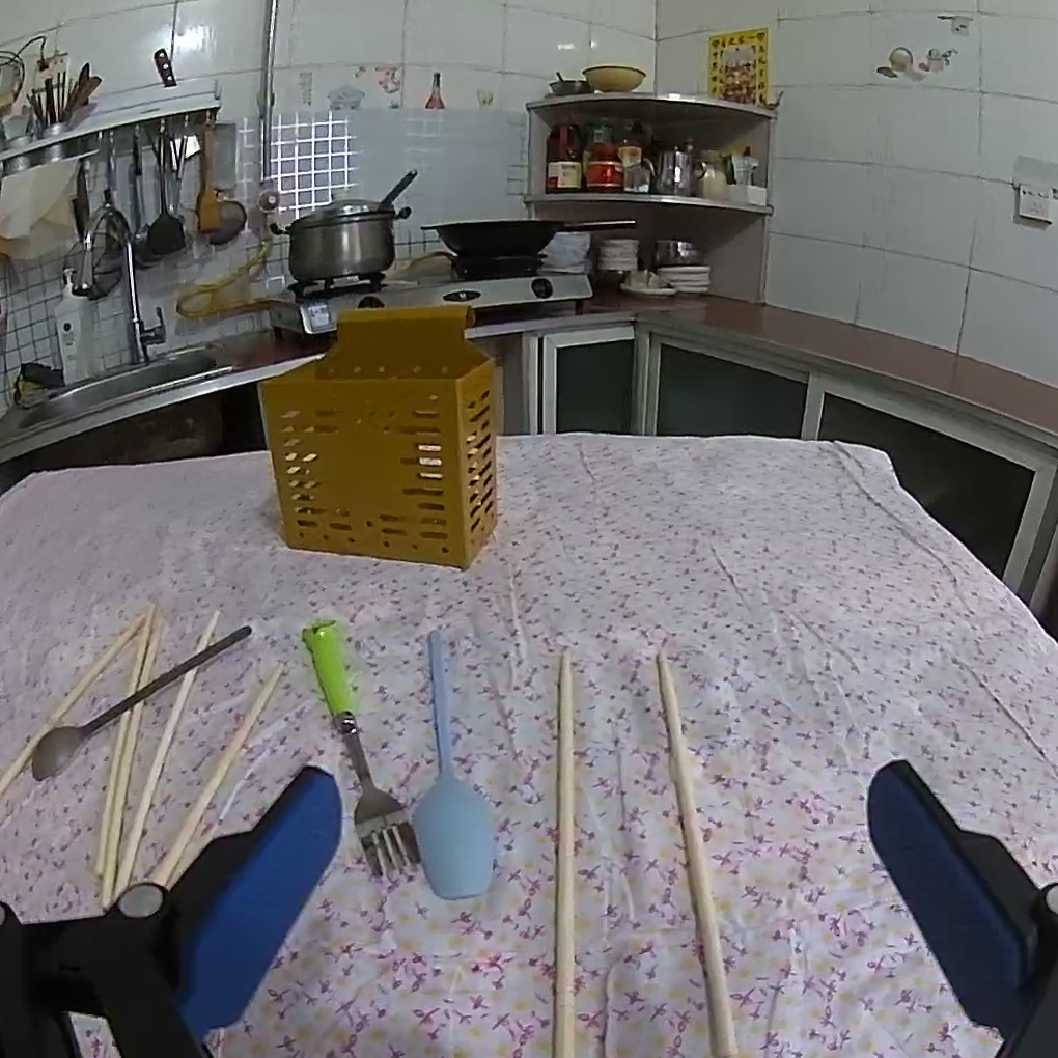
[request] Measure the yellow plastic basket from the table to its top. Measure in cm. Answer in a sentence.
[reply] It stands 15 centimeters high.
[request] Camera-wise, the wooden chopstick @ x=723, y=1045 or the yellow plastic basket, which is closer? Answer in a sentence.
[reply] I'd say the wooden chopstick.
